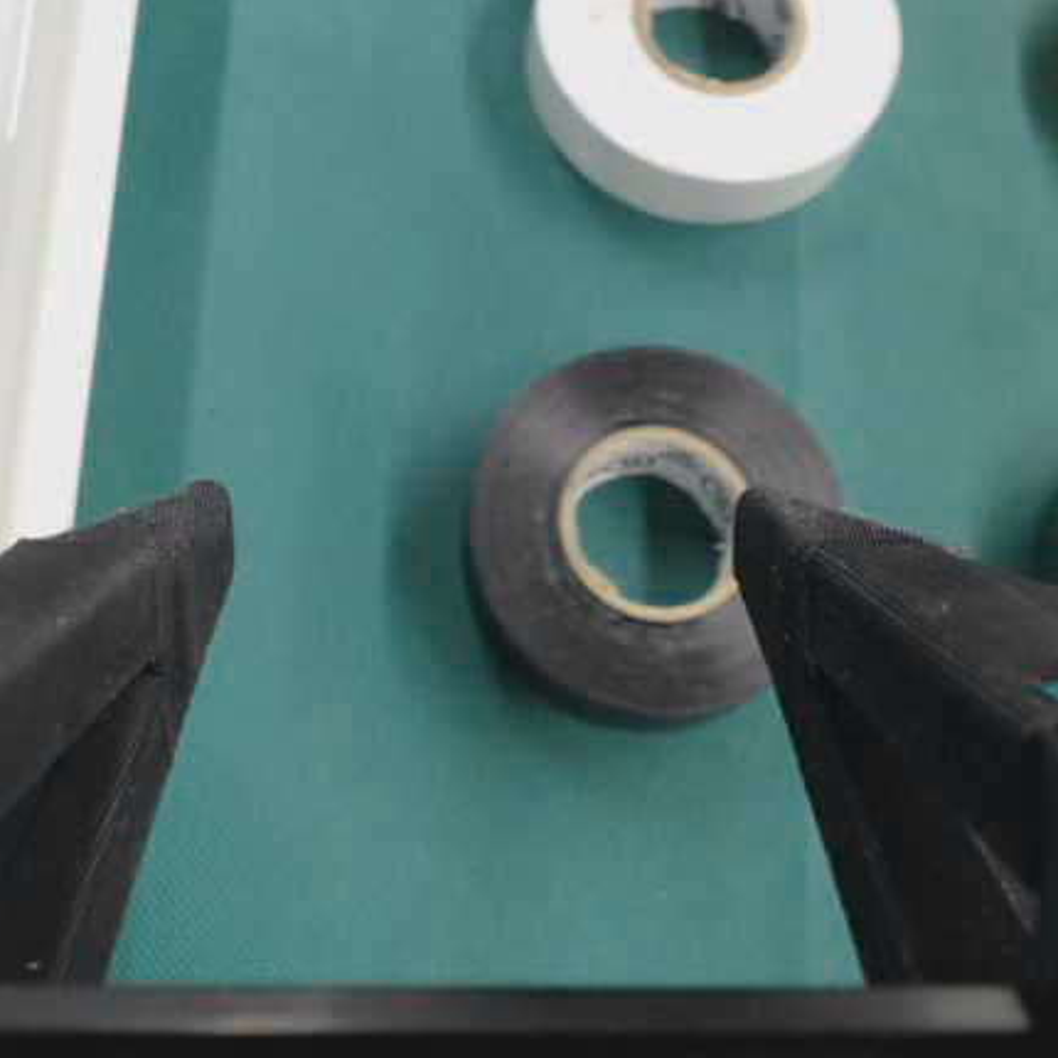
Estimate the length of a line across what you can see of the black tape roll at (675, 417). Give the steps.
True span ≈ 6.9 cm
Edge pixels: (574, 696), (708, 358)
Span in pixels = √((708 − 574)² + (696 − 358)²) = 364 px
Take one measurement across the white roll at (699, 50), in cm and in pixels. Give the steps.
True span ≈ 7.6 cm
Edge pixels: (527, 50), (899, 50)
Span in pixels = 899 − 527 = 372 px
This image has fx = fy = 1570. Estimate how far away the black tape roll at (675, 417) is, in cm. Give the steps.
Distance from the camera = focal length × true span ÷ span in pixels = 1570 × 6.9 ÷ 364 = 29.8 cm
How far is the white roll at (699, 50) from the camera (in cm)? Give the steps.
Distance from the camera = focal length × true span ÷ span in pixels = 1570 × 7.6 ÷ 372 = 32.1 cm
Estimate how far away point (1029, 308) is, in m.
0.325
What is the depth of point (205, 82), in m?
0.323
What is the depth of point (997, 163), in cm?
33.5
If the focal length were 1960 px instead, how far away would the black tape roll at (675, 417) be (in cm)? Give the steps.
Distance from the camera = focal length × true span ÷ span in pixels = 1960 × 6.9 ÷ 364 = 37.2 cm
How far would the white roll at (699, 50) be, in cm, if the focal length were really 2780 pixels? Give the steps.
Distance from the camera = focal length × true span ÷ span in pixels = 2780 × 7.6 ÷ 372 = 56.8 cm
